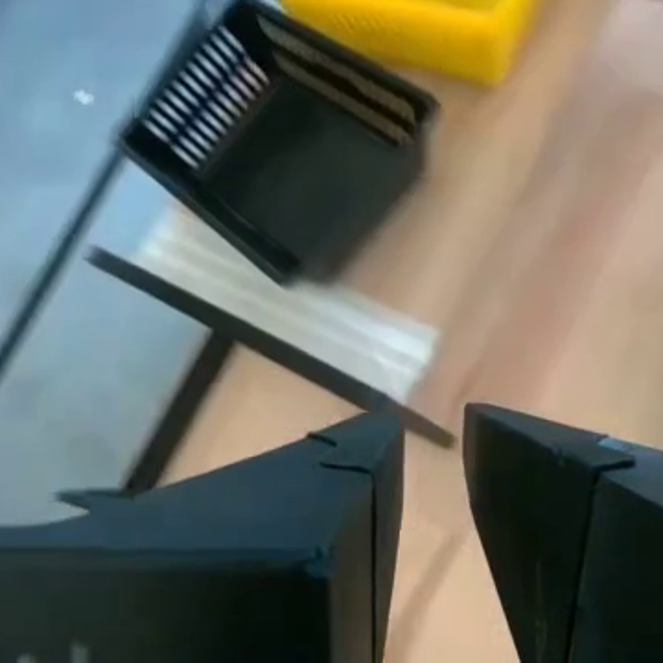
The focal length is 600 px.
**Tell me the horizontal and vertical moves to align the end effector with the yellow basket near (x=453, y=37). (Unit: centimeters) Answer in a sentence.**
Relative to where the gripper currently aims, the yellow basket near (x=453, y=37) lies 2.8 cm right and 9.3 cm up.

